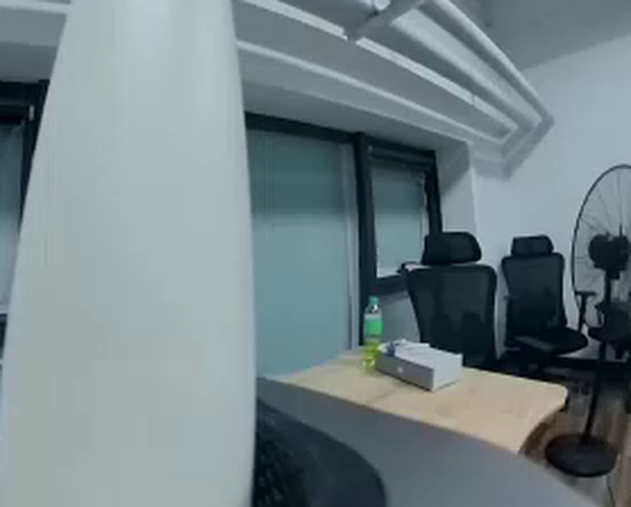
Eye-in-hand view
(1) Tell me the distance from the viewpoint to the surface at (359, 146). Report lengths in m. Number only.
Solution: 2.02
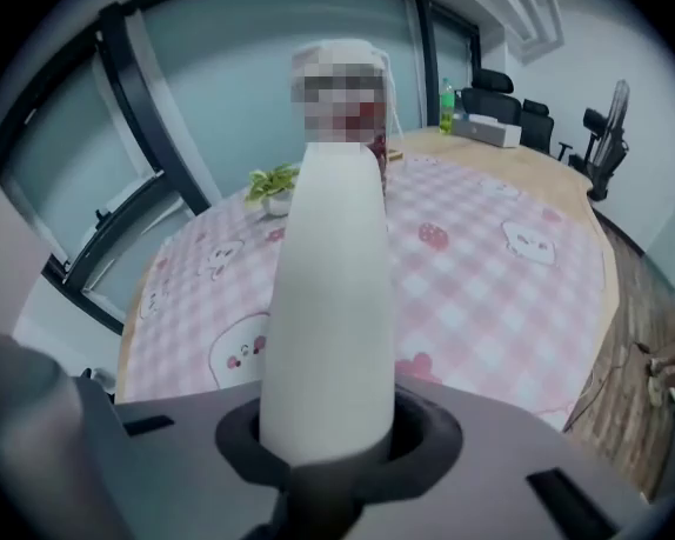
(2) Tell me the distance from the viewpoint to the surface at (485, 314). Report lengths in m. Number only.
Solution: 0.11
